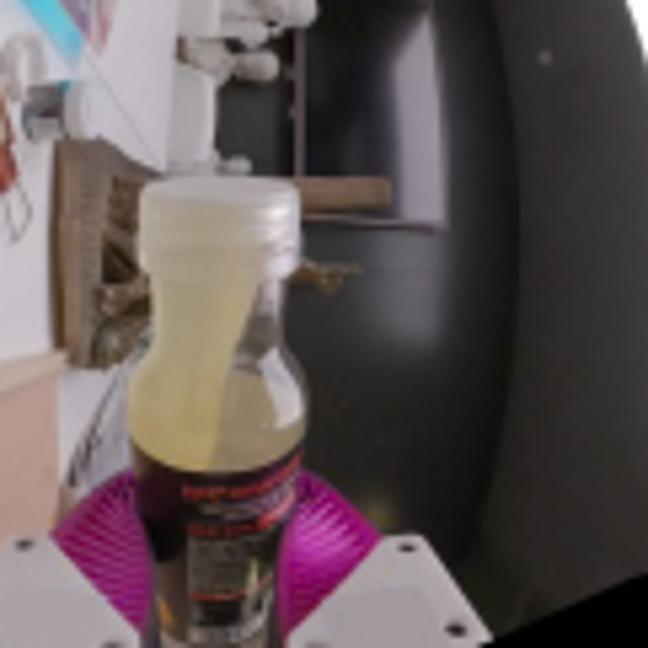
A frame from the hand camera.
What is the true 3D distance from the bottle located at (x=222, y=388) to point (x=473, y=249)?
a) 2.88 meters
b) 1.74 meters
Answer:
a
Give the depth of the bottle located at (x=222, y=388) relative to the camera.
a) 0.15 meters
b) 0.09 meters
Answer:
b
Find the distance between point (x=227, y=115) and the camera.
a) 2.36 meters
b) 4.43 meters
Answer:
a
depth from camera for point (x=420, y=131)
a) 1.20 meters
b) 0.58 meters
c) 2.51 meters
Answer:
c
